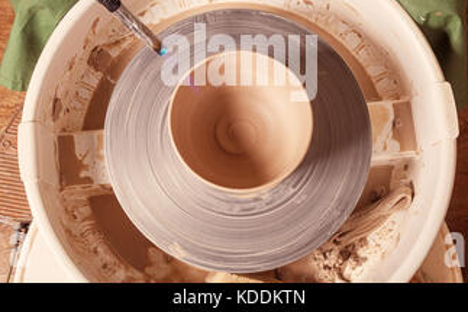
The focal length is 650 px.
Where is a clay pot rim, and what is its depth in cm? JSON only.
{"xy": [238, 189], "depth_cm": 66.2}
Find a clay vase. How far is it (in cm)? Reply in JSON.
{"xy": [241, 121], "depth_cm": 73.5}
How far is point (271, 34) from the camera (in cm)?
74.3
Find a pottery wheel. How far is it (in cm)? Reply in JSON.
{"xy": [220, 209], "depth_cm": 69.1}
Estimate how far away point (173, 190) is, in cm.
70.2
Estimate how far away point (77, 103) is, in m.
0.797
